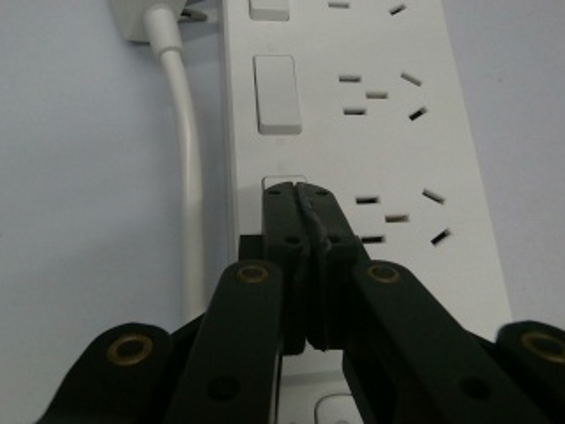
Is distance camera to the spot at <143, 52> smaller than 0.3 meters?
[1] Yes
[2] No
1
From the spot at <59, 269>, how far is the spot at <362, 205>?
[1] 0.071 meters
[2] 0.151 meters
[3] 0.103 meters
3
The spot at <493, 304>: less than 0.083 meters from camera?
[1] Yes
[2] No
2
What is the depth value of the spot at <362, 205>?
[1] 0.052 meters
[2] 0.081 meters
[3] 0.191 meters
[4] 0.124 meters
4
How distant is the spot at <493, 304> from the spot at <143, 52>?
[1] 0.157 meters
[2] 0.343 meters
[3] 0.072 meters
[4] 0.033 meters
1
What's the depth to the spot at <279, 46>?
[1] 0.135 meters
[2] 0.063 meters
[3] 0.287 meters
1
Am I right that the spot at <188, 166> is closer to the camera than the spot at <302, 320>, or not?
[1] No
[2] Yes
1
